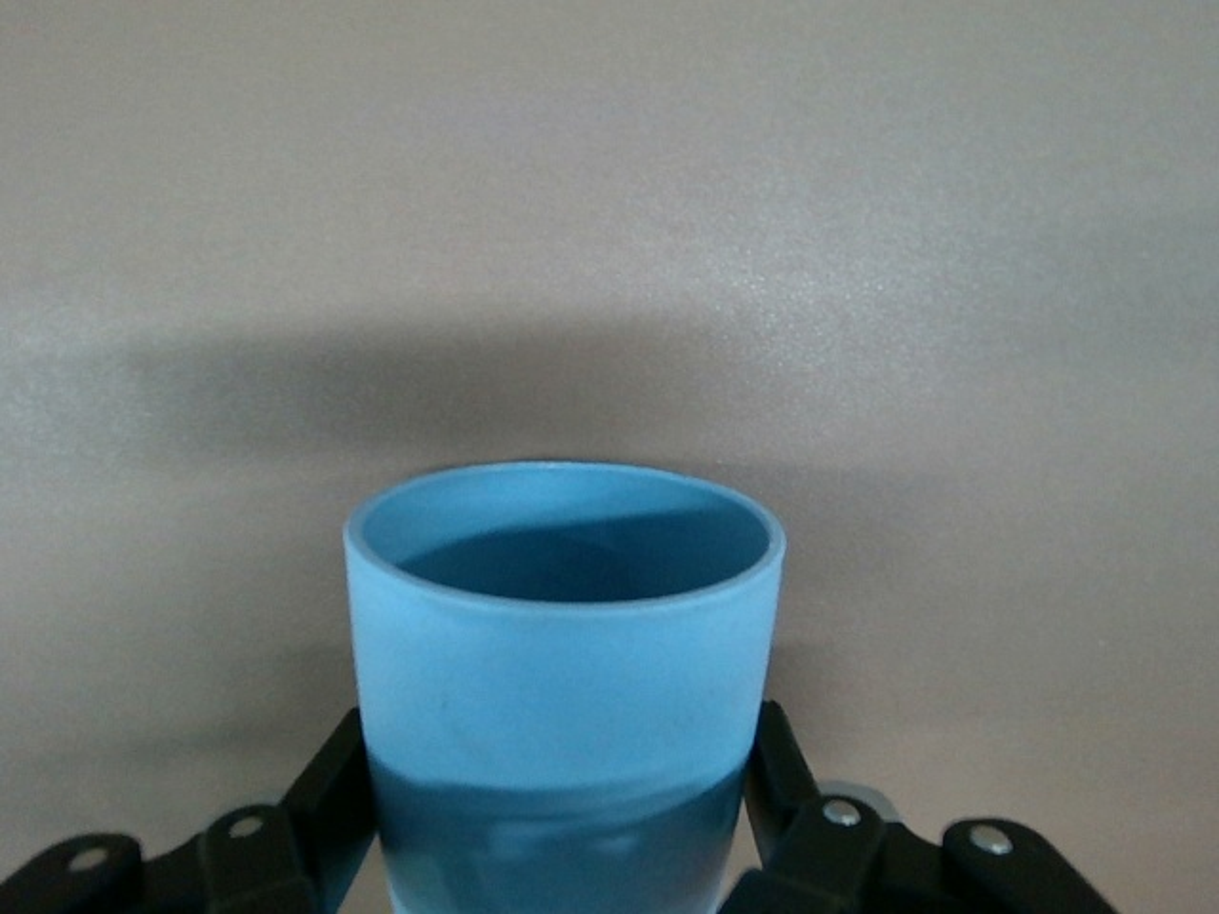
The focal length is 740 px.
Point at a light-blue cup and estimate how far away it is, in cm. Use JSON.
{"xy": [564, 619], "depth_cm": 9.9}
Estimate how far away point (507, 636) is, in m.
0.100
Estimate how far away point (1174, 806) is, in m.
0.175
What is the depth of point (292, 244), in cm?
15.6
